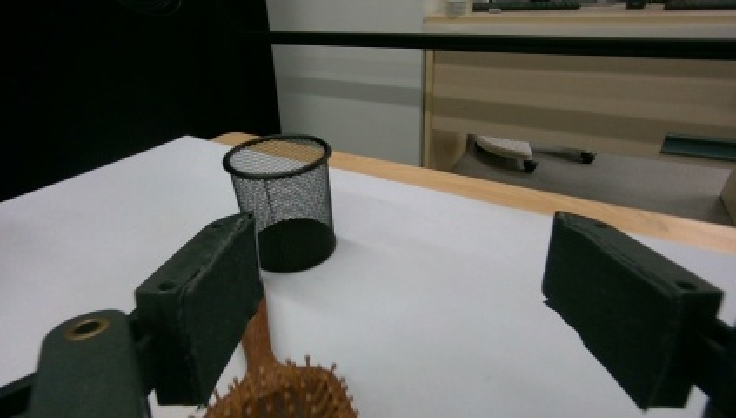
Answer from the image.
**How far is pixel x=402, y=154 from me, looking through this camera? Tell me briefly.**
The z-distance from the camera to pixel x=402, y=154 is 1654 millimetres.

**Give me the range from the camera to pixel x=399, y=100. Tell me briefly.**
Judging by eye, pixel x=399, y=100 is 1539 millimetres from the camera.

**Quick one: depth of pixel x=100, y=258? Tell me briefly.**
Measured from the camera, pixel x=100, y=258 is 362 millimetres away.

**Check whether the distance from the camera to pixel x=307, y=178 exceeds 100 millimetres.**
Yes.

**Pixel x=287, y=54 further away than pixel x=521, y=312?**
Yes.

